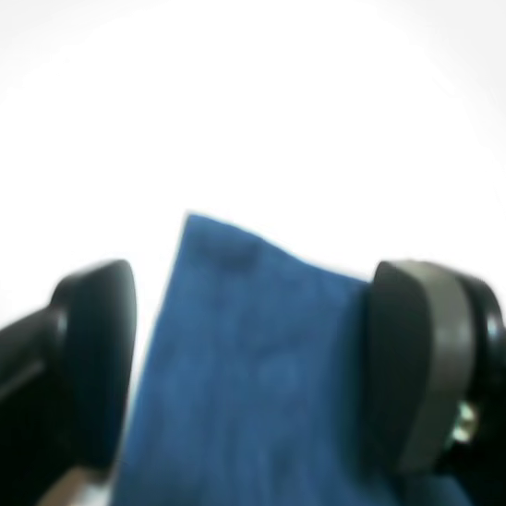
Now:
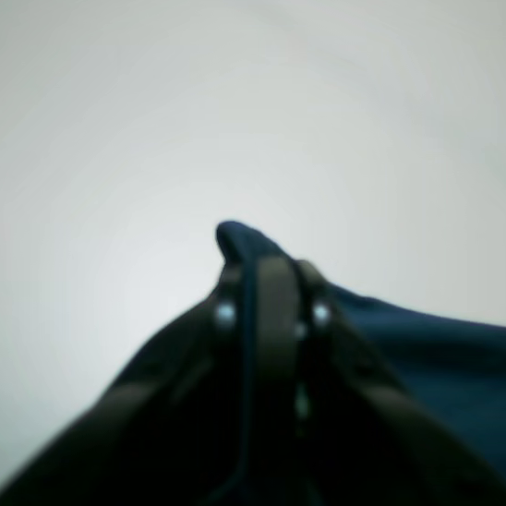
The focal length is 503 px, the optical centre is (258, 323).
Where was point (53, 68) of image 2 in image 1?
[42, 31]
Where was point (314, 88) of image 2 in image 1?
[491, 120]
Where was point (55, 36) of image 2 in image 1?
out of view
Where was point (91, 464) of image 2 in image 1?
on the gripper
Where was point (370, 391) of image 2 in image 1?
on the gripper
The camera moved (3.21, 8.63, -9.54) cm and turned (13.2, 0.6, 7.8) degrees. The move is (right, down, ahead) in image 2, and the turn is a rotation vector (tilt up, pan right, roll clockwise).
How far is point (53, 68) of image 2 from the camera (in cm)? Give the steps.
In image 1: (42, 31)
Lens distortion: small
Corrected for the turn = (42, 31) rotated by (-13.2, -0.6, -7.8) degrees = (29, 197)
Shift in y = 197 - 68 = 129 px
Pixels from centre = 197 - 323 = -126 px
Depth = (focal length · move down - pixels from centre · move ahead) / shift = (503 · 8.63 - (-126) · (-9.54)) / 129 = (4340.89 - 1202.04) / 129 = 3138.85 / 129 = 24.3 cm
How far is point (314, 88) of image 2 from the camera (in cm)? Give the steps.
In image 1: (491, 120)
Lens distortion: small
Corrected for the turn = (491, 120) rotated by (-13.2, -0.6, -7.8) degrees = (449, 219)
Shift in x = 449 - 314 = 135 px
Pixels from centre = 449 - 258 = 191 px
Depth = (focal length · move right - pixels from centre · move ahead) / shift = (503 · 3.21 - 191 · (-9.54)) / 135 = (1614.63 - (-1822.14)) / 135 = 3436.77 / 135 = 25.5 cm
